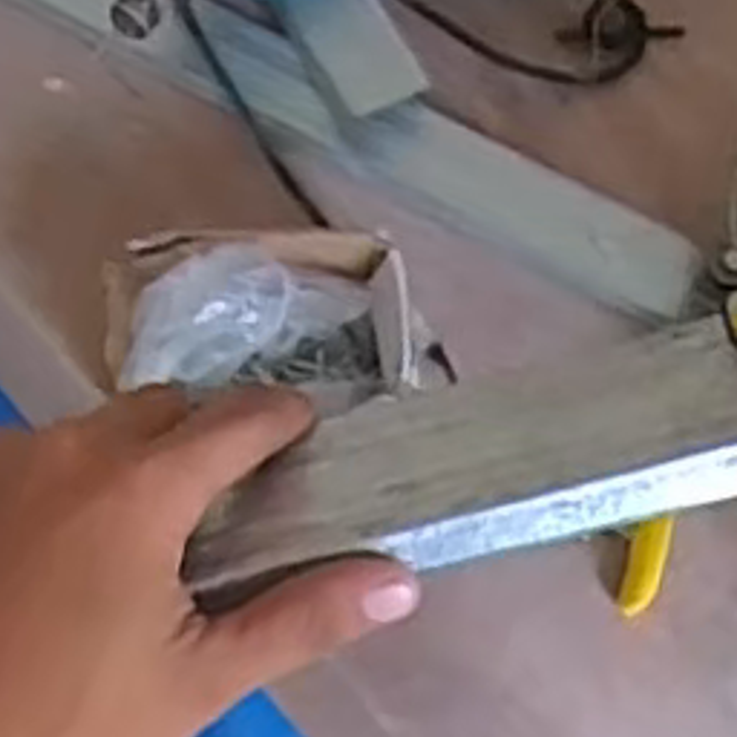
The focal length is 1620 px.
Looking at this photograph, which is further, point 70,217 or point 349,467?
point 70,217

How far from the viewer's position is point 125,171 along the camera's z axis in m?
0.888

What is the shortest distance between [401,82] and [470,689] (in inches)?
12.81

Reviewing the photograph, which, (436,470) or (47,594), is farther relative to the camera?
(436,470)

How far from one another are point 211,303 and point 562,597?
0.757 ft

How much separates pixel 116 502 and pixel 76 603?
0.082 ft

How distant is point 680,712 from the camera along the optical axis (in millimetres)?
796

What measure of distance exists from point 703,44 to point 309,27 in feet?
0.809

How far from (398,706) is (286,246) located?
0.232m

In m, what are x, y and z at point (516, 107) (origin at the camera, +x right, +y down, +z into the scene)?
(0.085, -0.150, 0.929)

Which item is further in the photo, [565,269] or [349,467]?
[565,269]

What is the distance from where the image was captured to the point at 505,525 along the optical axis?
0.411 metres

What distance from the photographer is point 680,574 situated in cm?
82.1

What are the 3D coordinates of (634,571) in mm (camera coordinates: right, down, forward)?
(133, 101, 817)

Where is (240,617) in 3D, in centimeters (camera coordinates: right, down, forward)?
(-3.1, 6.1, 40.1)

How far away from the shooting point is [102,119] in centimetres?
90.8

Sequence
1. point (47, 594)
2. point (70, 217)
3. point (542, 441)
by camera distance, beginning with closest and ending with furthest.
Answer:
1. point (47, 594)
2. point (542, 441)
3. point (70, 217)

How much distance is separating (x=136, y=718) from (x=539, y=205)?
569 millimetres

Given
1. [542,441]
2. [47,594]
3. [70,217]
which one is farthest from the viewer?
[70,217]

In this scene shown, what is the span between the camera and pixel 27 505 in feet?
1.292

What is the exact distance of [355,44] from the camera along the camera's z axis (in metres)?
0.887

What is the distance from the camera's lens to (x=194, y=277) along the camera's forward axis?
2.503 ft

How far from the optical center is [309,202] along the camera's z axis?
891 millimetres
